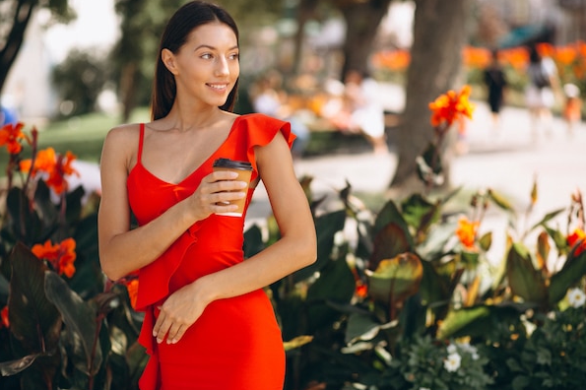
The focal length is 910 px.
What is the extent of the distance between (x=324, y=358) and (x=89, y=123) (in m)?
23.7

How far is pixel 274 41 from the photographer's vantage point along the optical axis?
2526 inches

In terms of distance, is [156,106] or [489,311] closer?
[156,106]

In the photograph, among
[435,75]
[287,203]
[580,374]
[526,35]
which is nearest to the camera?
[287,203]

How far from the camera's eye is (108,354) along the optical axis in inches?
127

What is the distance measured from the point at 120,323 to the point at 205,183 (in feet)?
5.19

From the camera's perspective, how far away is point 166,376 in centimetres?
231

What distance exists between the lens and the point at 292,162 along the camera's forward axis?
7.43 ft

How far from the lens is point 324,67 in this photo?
5169 centimetres

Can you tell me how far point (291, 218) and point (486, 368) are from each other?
1.86 m

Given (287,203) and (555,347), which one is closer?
(287,203)

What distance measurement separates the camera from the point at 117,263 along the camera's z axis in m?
2.29

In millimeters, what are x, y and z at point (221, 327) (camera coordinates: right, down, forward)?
(-176, 324, 2223)

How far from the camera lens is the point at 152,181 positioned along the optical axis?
2243 millimetres

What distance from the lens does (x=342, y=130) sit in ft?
60.4

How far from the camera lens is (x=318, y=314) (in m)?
3.79

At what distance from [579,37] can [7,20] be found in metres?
36.9

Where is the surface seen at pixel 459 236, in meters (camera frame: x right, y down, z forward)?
(0.73, 0.18, 4.01)

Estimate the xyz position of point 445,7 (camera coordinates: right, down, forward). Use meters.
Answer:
(1.74, -2.14, 10.38)

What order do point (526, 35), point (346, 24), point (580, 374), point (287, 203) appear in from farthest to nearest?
1. point (526, 35)
2. point (346, 24)
3. point (580, 374)
4. point (287, 203)

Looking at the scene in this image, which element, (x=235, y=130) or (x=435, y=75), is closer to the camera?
(x=235, y=130)

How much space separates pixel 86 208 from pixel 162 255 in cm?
264

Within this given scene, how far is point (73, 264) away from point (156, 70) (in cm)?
148
